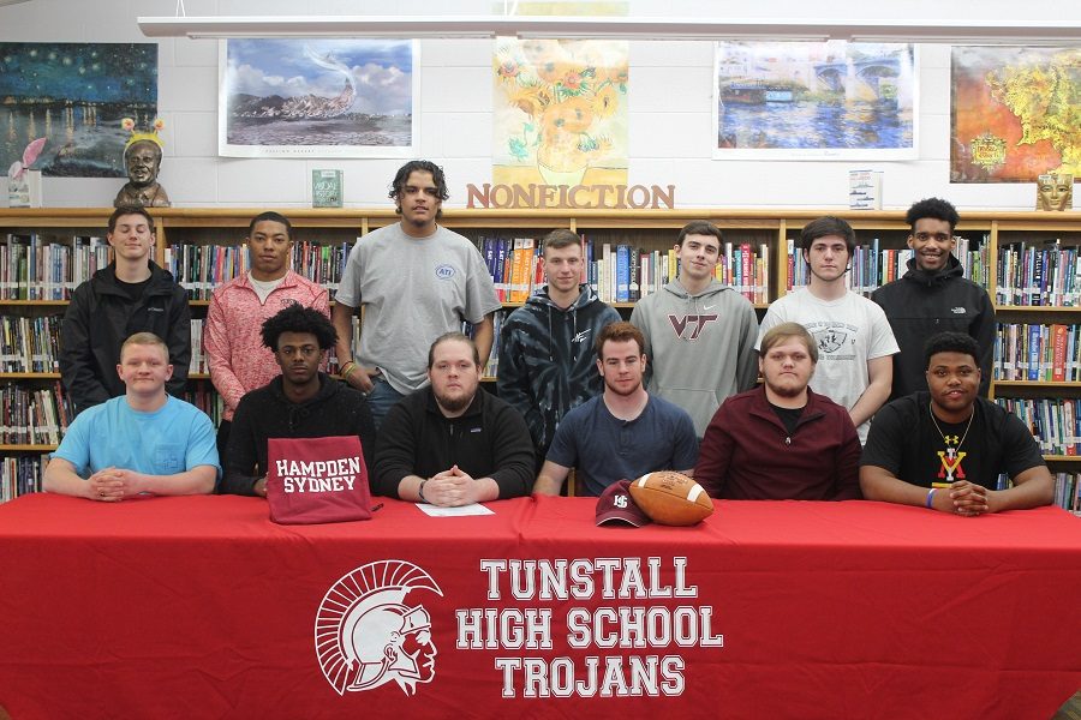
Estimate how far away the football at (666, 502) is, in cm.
255.7
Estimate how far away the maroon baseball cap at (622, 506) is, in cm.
260.4
